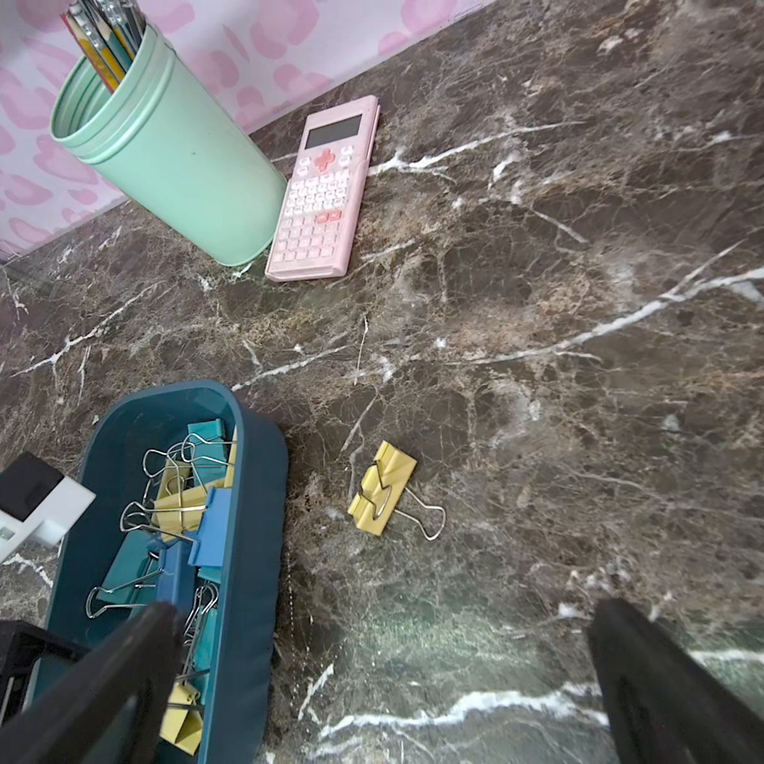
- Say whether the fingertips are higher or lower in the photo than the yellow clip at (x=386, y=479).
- lower
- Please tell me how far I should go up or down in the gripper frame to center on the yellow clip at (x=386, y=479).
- down 7.9 centimetres
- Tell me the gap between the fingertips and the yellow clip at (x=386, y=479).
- 16.8 centimetres
